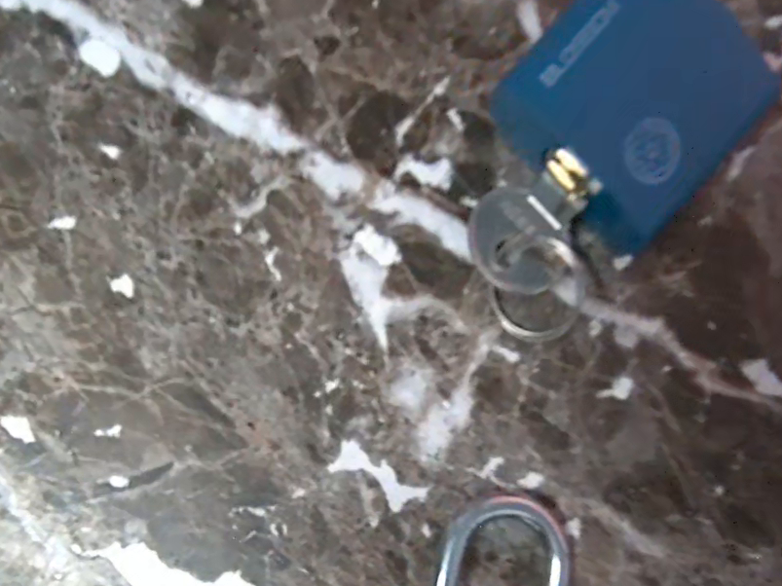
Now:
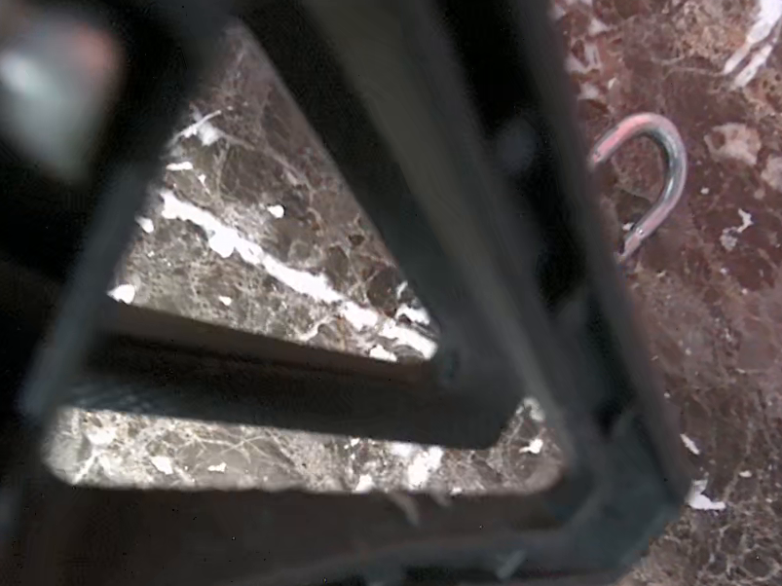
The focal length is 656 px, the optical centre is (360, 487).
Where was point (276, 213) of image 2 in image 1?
[190, 0]
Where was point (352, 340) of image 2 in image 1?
[323, 216]
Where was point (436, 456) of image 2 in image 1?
[464, 406]
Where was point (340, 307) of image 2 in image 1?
[302, 161]
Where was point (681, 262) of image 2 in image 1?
out of view
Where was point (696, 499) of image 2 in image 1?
out of view
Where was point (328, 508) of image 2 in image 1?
moved
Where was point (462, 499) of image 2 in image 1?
moved
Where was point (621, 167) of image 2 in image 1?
out of view
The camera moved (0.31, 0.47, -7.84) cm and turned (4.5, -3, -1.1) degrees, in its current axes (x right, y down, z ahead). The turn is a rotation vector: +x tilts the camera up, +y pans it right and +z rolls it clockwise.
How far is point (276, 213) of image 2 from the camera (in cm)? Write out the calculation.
Same point in image 1: (190, 0)
Lens distortion: small, but non-square pixels can throw off triangulation
Estimated depth ≈ 21.4 cm
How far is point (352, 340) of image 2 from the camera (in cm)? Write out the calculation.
Same point in image 1: (323, 216)
Lens distortion: small, but non-square pixels can throw off triangulation
Estimated depth ≈ 21.0 cm
